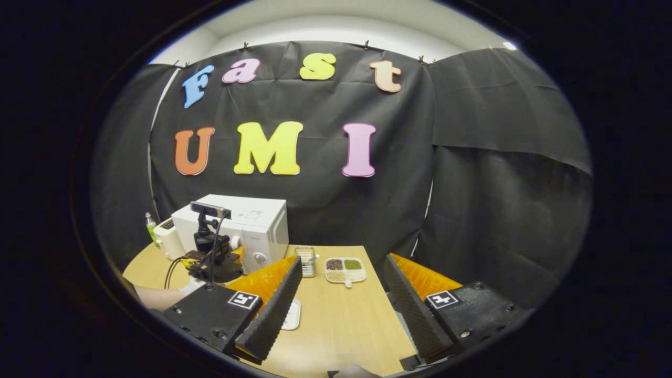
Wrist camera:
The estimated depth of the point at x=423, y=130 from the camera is 74.4 centimetres.
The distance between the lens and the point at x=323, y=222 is 86.0 centimetres.
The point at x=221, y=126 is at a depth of 64.2 centimetres.
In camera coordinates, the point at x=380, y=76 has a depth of 64.7 centimetres.
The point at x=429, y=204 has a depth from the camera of 82.5 centimetres.
